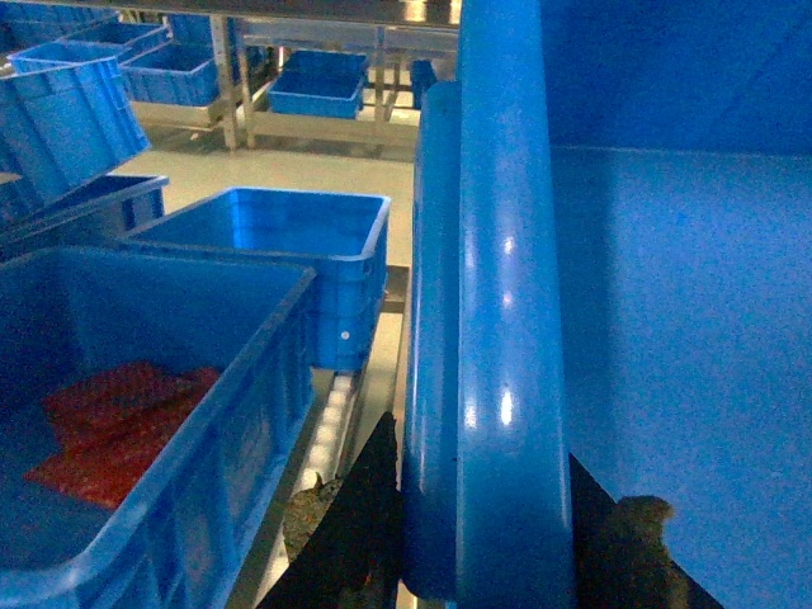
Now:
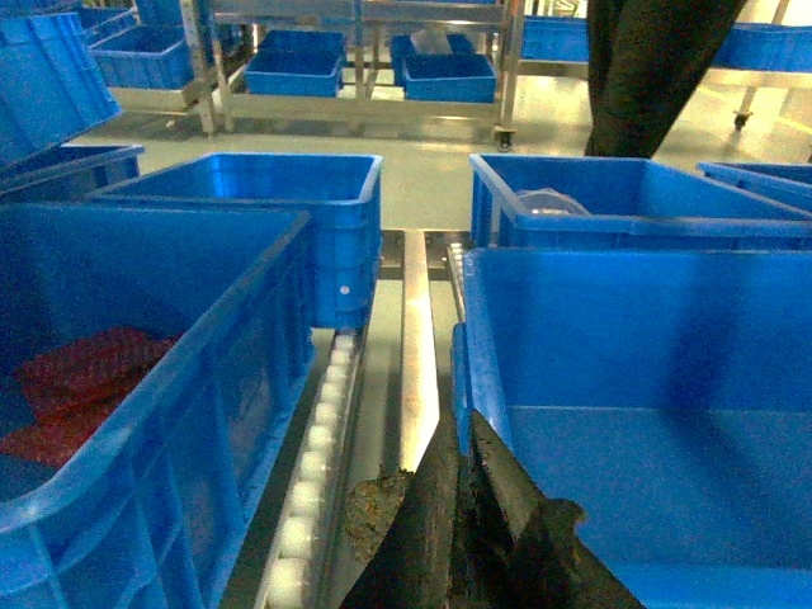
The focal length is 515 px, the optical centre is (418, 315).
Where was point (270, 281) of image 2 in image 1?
[274, 341]
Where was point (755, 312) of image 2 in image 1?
hidden
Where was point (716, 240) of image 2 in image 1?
hidden
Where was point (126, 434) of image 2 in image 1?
[144, 509]
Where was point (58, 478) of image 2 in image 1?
[91, 549]
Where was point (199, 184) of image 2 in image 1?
[219, 217]
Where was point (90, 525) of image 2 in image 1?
[112, 584]
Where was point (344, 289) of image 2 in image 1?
[345, 335]
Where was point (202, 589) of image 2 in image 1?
out of view
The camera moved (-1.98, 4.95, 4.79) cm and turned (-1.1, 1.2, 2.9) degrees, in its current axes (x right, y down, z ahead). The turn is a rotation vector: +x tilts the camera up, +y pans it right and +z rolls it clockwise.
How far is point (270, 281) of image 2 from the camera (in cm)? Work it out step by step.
In image 1: (274, 341)
Lens distortion: small
Without the rotation = (274, 341) rotated by (1.1, -1.2, -2.9) degrees = (264, 339)
Disparity in y = 339 - 281 = 58 px
Pixels from centre = 339 - 315 = 24 px
Depth = (focal length × move down - pixels from centre × move ahead) / disparity = (515 × 4.95 - 24 × 4.79) / 58 = (2549.25 - 114.96) / 58 = 2434.29 / 58 = 42.0 cm
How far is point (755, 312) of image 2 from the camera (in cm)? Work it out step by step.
In image 1: hidden, so can't triangulate
Depth by eye ≈ 45.2 cm
